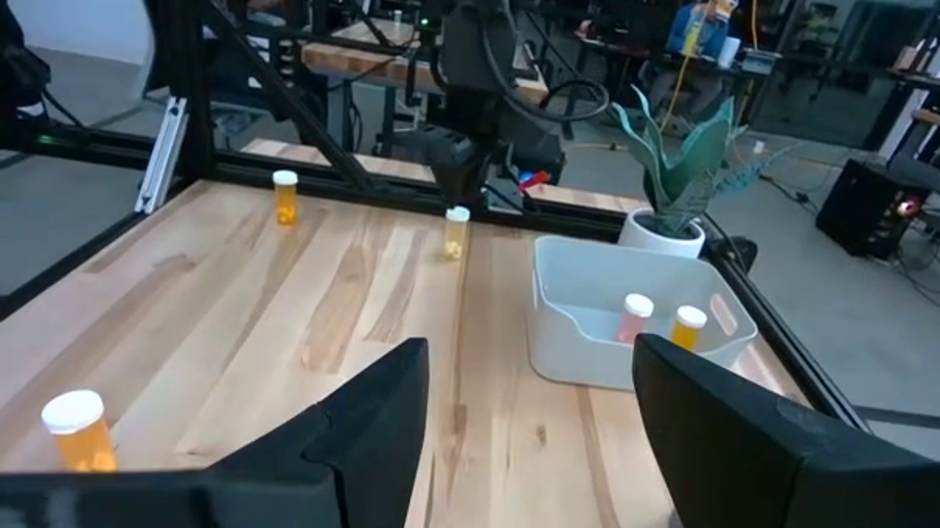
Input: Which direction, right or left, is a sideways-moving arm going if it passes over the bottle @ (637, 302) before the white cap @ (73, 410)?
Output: Left
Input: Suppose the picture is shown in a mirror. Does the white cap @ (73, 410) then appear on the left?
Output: No
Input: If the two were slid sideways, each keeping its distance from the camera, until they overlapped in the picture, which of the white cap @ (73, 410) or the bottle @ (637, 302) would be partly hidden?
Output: The bottle
